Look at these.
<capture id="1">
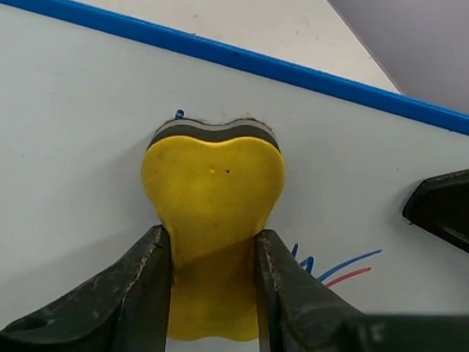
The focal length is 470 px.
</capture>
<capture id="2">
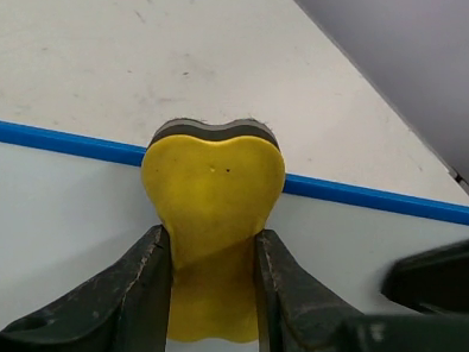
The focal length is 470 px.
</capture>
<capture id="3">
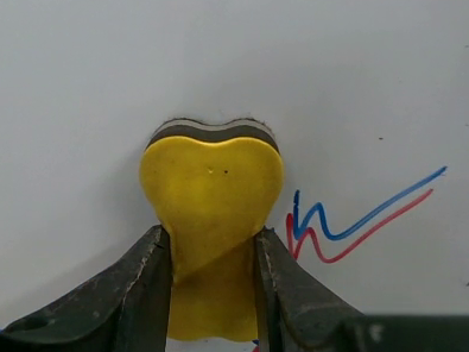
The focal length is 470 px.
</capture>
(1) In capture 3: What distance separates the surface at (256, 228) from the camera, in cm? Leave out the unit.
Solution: 13
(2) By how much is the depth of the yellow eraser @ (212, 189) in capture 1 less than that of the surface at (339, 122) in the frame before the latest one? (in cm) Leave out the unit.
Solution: 35
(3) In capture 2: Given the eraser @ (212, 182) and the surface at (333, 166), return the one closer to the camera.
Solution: eraser @ (212, 182)
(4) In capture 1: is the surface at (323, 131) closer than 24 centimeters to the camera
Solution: Yes.
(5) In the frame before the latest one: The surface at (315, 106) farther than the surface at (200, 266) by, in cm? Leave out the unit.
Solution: 34
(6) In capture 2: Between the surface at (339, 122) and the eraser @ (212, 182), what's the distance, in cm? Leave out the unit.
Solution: 38
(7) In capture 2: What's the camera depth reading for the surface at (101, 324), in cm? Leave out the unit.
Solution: 7
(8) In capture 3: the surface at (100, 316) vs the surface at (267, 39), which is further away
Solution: surface at (267, 39)
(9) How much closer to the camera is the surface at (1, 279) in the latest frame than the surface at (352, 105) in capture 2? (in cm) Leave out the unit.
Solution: 34
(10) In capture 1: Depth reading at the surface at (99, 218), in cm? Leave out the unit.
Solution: 15
